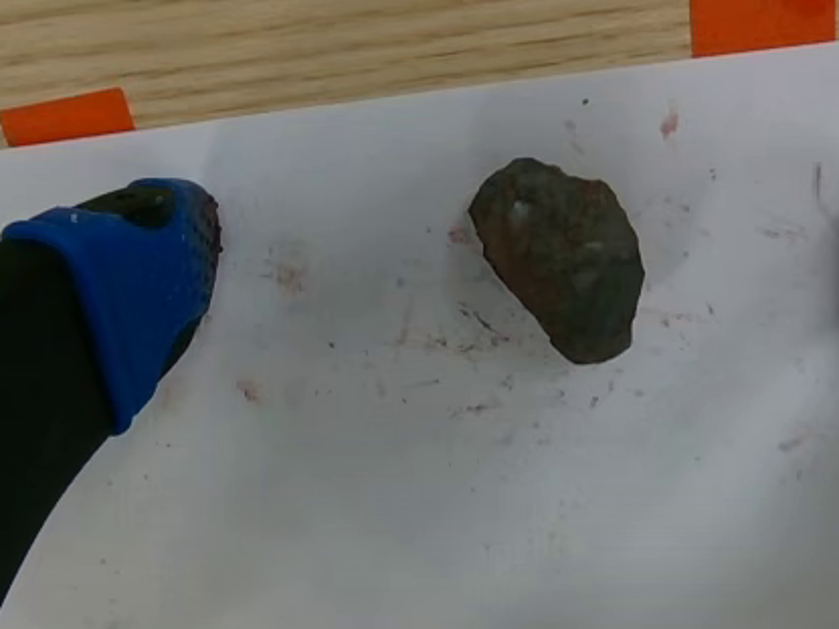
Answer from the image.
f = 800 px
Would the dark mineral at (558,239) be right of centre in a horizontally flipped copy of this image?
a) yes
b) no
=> b
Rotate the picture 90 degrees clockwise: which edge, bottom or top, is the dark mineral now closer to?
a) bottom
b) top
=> a
